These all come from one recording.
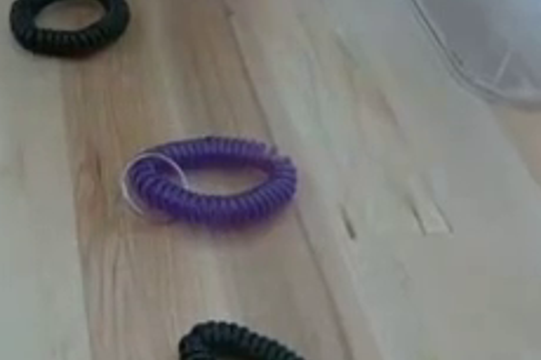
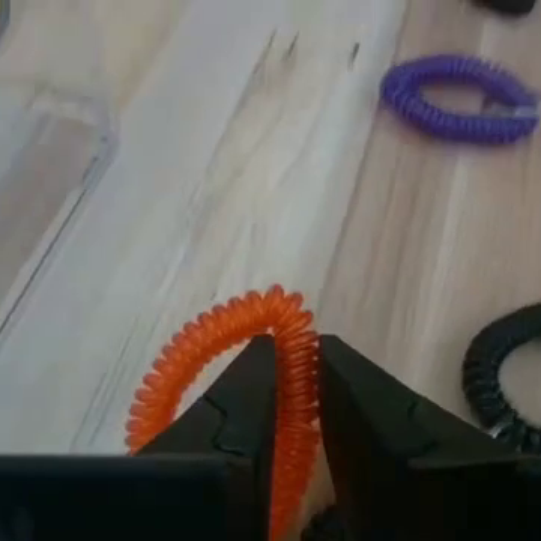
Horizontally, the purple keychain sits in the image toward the right.
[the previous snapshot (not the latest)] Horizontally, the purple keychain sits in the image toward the left.
